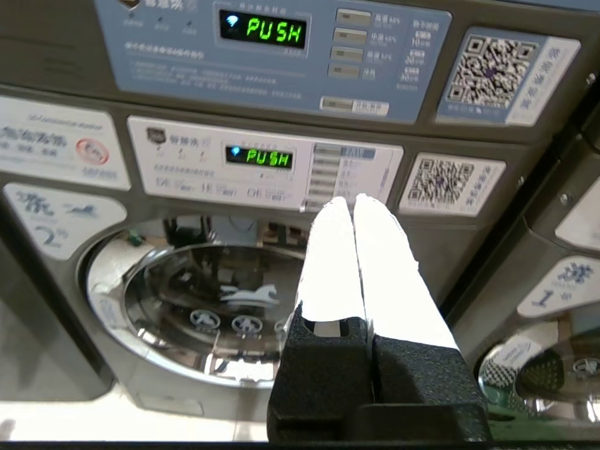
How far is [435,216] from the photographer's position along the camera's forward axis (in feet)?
1.64

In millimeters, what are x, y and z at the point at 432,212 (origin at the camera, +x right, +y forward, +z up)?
(163, 496, 15)

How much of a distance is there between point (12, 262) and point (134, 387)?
44.4 cm

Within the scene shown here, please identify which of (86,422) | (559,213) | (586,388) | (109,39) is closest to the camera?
(109,39)

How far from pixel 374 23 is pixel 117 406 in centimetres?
117.4

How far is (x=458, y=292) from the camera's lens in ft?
2.28

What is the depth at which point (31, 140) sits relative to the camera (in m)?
0.44

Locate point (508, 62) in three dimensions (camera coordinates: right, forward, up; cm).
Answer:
(18.1, 34.6, 14.2)

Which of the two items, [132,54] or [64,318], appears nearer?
[132,54]

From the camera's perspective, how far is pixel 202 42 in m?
0.34

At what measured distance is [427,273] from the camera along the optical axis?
1.969 ft

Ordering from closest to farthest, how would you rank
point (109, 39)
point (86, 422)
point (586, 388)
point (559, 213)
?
point (109, 39) < point (559, 213) < point (586, 388) < point (86, 422)

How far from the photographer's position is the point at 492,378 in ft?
2.56

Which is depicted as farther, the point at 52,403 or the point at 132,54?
the point at 52,403

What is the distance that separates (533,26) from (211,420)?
1.14m

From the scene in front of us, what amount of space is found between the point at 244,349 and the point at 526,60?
2.201 ft

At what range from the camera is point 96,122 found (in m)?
0.41

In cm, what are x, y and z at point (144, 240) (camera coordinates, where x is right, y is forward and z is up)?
(-20.9, 56.2, -2.0)

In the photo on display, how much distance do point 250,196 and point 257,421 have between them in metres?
0.85

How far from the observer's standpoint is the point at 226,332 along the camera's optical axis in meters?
0.75

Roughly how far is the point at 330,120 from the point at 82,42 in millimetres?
221

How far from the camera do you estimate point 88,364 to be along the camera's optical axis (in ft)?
3.25

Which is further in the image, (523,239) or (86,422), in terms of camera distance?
(86,422)
